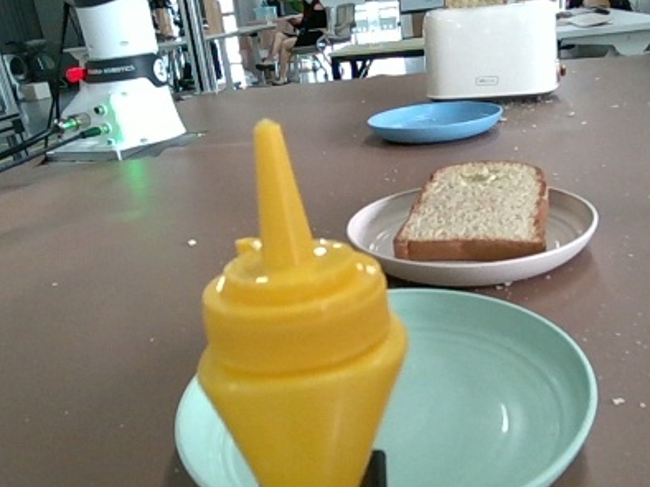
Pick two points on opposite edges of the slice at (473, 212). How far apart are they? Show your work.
True size ≈ 11.1 cm
Edge pixels: (409, 212), (548, 212)
Size in the image = 548 − 409 = 139 px
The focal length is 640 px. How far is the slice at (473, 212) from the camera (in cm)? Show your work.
Distance from the camera = focal length × true size / size in the image = 640 × 11.1 / 139 = 51.1 cm
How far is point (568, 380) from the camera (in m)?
0.306
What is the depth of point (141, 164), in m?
0.958
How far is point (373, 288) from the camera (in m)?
0.112
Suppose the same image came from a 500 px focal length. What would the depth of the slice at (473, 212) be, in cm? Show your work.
Distance from the camera = focal length × true size / size in the image = 500 × 11.1 / 139 = 39.9 cm
